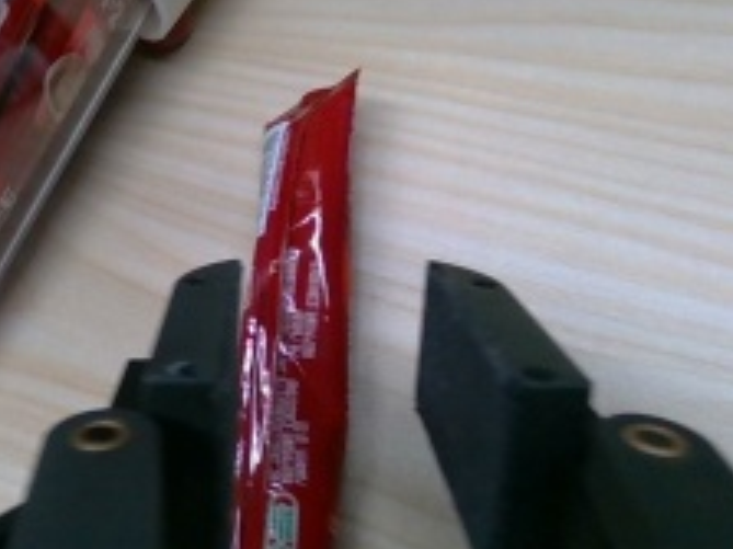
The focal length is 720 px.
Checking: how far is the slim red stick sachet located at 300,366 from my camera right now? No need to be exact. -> 13 cm
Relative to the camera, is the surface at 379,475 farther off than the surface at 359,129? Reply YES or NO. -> NO
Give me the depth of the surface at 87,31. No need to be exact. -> 15 cm
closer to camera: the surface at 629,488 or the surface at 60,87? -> the surface at 629,488
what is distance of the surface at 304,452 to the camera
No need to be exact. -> 13 cm
